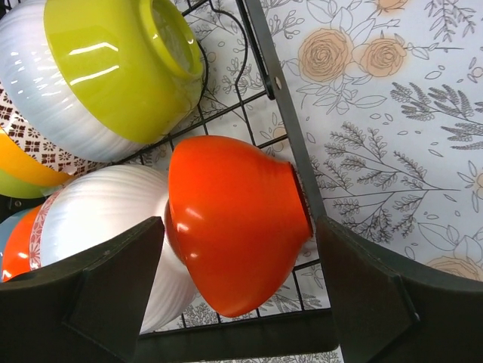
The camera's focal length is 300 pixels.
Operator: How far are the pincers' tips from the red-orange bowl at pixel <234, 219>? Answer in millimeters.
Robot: roughly 10 millimeters
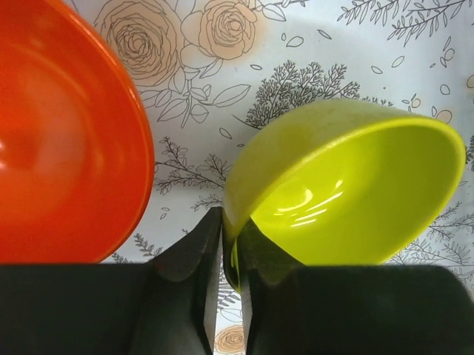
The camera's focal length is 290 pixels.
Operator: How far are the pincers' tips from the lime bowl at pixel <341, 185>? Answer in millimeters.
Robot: roughly 73 millimeters
